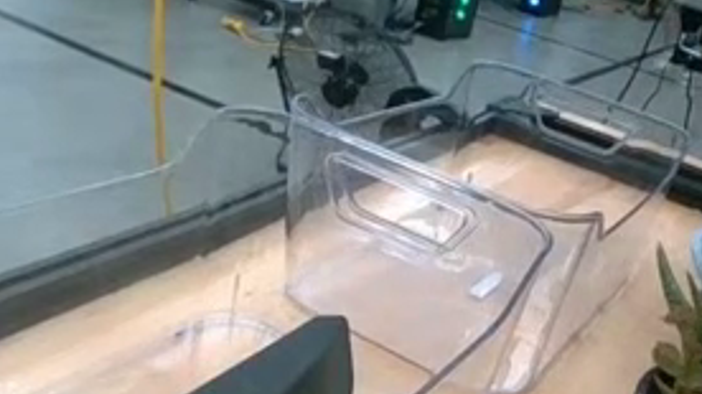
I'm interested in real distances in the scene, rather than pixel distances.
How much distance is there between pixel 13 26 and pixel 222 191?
3721 mm

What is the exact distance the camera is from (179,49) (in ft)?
13.62

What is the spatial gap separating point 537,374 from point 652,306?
0.461ft

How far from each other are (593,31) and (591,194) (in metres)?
4.92

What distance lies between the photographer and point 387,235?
397mm

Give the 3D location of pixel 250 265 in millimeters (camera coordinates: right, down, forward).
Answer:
(-54, 39, 484)

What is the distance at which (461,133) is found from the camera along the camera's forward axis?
0.77 m

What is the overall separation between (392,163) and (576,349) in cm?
16.5

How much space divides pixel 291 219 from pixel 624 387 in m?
0.20

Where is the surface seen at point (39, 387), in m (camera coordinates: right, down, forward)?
(-0.126, 0.079, 0.363)

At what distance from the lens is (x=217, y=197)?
0.57 meters

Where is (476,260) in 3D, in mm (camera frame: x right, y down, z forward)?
(58, 29, 372)

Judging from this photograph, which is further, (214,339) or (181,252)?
(181,252)

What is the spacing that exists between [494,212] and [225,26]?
4.47m

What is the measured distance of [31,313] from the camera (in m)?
0.40

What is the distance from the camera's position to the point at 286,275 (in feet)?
1.56

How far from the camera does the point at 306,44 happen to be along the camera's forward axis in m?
3.00

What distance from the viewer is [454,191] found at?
0.36m

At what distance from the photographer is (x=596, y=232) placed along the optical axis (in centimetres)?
36.4
